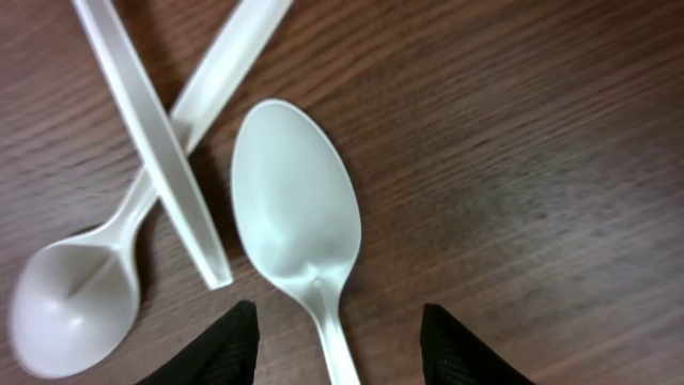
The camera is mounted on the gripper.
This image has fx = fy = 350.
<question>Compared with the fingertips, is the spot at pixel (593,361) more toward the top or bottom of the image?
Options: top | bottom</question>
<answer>bottom</answer>
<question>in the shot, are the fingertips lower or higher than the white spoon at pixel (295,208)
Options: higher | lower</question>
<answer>lower</answer>
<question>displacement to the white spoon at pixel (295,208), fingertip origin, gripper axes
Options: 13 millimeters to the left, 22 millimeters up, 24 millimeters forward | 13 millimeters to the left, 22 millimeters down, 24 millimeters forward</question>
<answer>13 millimeters to the left, 22 millimeters up, 24 millimeters forward</answer>
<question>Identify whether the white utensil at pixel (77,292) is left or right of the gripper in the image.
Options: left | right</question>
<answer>left</answer>
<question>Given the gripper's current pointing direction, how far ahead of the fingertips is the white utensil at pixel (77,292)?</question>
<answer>15 millimeters.</answer>
